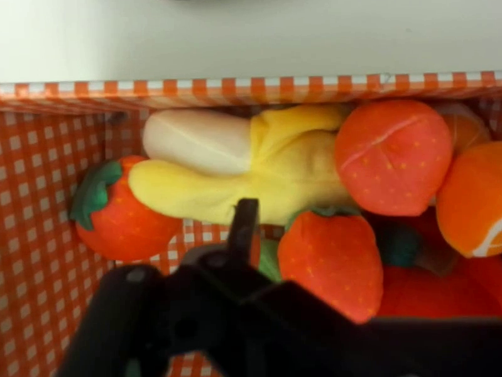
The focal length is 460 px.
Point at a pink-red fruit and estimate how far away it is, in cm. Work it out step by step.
Position in the image: (394, 157)
Endpoints: (334, 157), (452, 157)
Apparent size = 452 - 334 = 118 px
Actual size ≈ 5.0 cm
Depth = focal length * actual size / apparent size = 460 * 5.0 / 118 = 19.5 cm
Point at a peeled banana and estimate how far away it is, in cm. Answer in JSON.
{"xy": [216, 186], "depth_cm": 21.4}
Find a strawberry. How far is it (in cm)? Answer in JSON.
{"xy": [332, 265], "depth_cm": 20.0}
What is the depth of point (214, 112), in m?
0.22
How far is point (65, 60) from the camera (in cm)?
26.4
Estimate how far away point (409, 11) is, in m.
0.26
